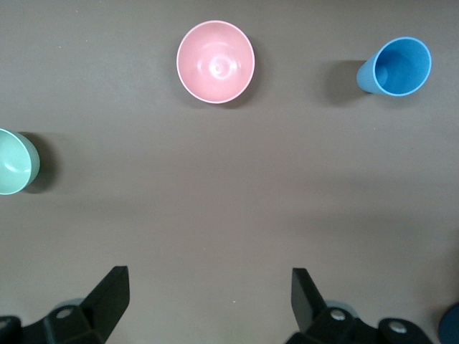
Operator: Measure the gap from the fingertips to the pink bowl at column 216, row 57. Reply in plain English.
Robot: Straight-line range from the fingertips to the pink bowl: 44.3 cm.
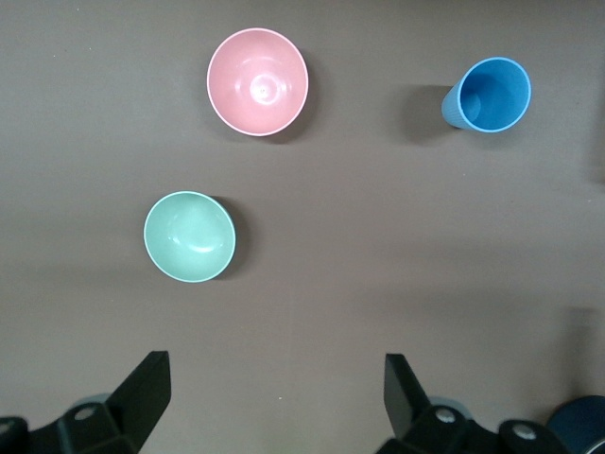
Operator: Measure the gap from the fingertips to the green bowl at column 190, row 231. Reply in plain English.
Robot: Straight-line range from the fingertips to the green bowl: 45.0 cm.
